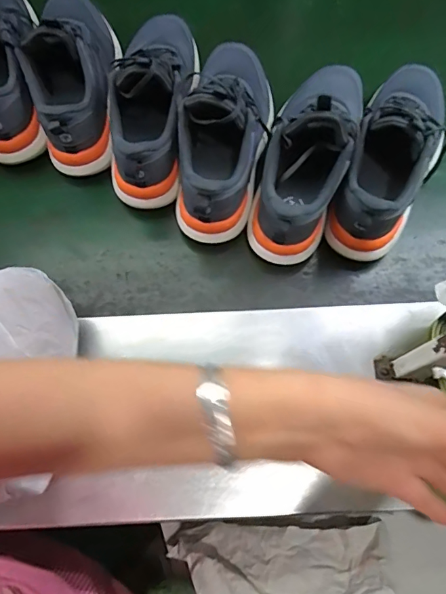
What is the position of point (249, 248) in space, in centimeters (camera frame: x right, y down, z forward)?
(3.5, -6.4, 59.5)

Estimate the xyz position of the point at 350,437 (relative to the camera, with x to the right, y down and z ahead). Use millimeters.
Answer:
(67, 73, 229)

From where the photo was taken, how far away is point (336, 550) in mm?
636

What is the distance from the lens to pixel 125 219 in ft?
2.06

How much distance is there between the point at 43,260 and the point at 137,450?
18.29 inches

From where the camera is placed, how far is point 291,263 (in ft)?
1.90

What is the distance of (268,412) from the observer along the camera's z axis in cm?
23.9

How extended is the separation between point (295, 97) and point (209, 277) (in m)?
0.27

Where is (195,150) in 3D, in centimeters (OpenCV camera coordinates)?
(-3.7, -20.0, 60.7)

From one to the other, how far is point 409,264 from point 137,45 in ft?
1.58

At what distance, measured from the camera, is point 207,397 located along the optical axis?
0.820ft

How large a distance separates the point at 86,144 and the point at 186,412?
0.47 meters

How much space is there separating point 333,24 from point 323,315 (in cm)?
51.5

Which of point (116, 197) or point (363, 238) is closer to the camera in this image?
point (363, 238)

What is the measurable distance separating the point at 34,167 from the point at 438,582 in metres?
0.83

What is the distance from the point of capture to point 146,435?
244 millimetres

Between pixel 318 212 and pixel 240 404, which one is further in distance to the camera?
pixel 318 212

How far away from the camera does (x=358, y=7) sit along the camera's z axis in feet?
2.44

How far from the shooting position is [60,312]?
0.46 m

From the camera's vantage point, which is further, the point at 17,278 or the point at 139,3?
the point at 139,3

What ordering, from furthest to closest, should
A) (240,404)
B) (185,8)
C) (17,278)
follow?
(185,8), (17,278), (240,404)

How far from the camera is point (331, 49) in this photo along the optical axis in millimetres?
753

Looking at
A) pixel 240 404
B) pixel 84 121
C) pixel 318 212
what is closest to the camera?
pixel 240 404
